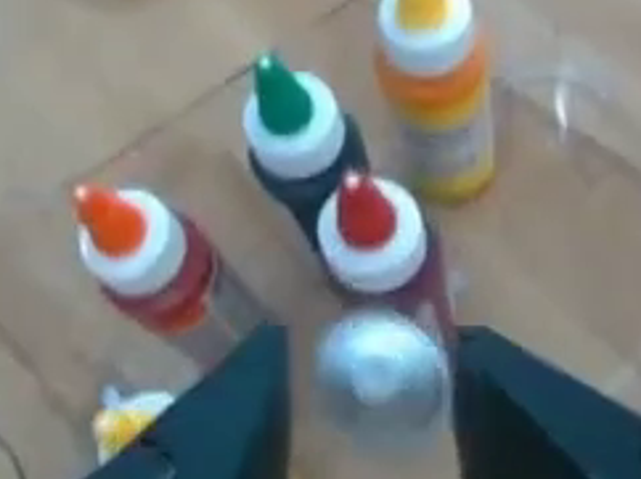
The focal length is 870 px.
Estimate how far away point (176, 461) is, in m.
0.070
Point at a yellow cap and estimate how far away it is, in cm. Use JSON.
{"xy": [425, 6], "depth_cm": 24.4}
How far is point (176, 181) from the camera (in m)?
0.360
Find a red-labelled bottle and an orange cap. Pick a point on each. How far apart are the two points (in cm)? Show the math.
Red-labelled bottle: at (165, 279), depth ~ 24.1 cm
Orange cap: at (112, 218), depth ~ 22.7 cm
Gap in the image plane ~ 2.1 cm
Depth gap = 24.1 - 22.7 = 1.4 cm
Total distance = sqrt(gap in the image plane**2 + depth gap**2) = sqrt(2.1**2 + 1.4**2) = 2.5 cm
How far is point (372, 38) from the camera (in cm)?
36.7
